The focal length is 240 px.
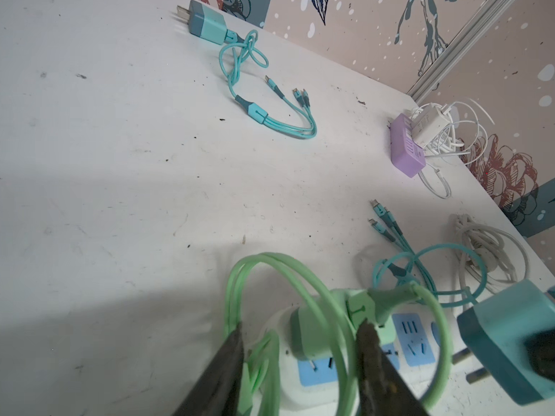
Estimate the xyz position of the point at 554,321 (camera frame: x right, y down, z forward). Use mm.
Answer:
(131, 50, 104)

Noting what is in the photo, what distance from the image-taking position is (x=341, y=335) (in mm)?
105

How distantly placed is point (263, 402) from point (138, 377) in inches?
2.64

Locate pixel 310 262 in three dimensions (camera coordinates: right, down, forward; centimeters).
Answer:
(3.0, 4.6, 21.8)

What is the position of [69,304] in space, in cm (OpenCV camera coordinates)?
(-10.8, 4.7, 13.7)

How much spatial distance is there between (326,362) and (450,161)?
0.614 metres

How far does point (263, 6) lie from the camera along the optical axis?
0.479 m

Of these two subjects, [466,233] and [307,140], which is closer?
[307,140]

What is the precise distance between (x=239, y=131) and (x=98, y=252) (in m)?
0.171

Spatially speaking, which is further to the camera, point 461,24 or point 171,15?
point 461,24

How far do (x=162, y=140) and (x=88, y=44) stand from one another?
0.406 feet

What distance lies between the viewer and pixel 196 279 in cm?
17.0

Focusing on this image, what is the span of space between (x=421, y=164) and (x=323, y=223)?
0.833ft

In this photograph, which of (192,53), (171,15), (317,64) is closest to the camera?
(192,53)

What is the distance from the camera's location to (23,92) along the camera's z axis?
189 millimetres

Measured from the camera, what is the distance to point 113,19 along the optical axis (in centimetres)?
28.0

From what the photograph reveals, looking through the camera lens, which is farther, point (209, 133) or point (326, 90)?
point (326, 90)

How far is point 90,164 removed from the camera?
182mm

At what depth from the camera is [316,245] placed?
23.1cm

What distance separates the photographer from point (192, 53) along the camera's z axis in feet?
1.030

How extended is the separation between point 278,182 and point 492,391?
0.962ft

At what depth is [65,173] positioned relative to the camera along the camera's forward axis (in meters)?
0.172

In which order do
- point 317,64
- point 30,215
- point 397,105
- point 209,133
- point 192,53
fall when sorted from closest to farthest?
1. point 30,215
2. point 209,133
3. point 192,53
4. point 317,64
5. point 397,105
